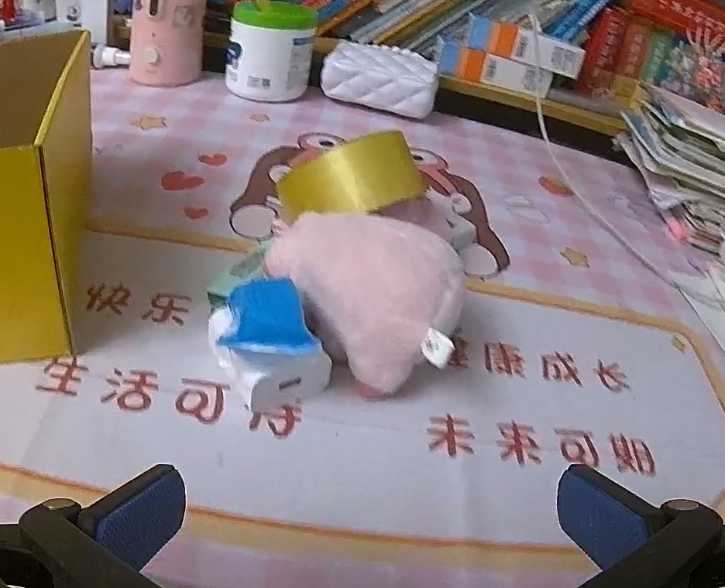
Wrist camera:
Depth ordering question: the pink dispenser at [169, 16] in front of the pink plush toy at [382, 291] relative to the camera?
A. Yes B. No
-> B. No
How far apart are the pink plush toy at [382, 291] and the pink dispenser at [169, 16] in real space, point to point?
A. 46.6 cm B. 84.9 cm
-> A. 46.6 cm
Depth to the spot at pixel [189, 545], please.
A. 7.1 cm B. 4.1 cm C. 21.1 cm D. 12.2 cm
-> C. 21.1 cm
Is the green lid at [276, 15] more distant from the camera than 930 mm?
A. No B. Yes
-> A. No
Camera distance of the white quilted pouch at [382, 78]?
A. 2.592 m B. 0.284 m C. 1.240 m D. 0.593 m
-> D. 0.593 m
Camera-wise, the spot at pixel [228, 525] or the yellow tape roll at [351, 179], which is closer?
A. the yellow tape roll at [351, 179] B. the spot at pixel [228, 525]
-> B. the spot at pixel [228, 525]
